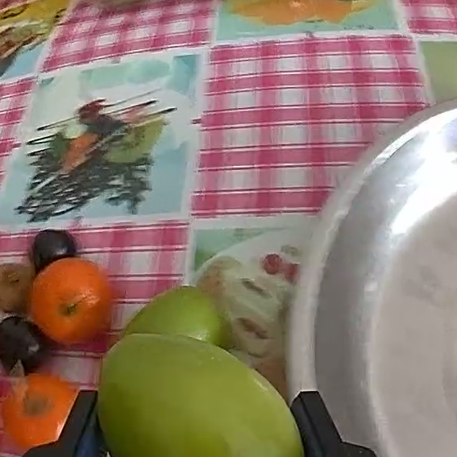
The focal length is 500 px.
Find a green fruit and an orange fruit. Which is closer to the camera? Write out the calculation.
Green fruit: pixel (198, 430), depth ≈ 9.1 cm
Orange fruit: pixel (68, 303), depth ≈ 20.3 cm
Comparison: 9.1 < 20.3
Answer: green fruit
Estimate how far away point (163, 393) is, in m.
0.10
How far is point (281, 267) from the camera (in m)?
0.22
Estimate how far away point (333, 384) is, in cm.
17.0
